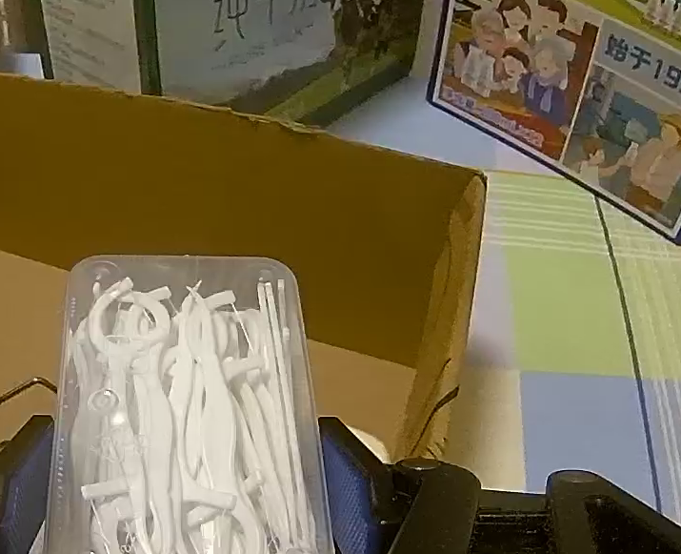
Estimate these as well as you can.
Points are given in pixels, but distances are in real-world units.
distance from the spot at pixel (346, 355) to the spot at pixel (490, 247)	132 mm
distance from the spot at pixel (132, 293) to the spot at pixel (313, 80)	348 mm
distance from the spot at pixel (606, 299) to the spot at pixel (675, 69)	149 mm
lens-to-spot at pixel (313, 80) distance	464 mm
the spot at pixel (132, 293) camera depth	144 mm
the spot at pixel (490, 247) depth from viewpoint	442 mm
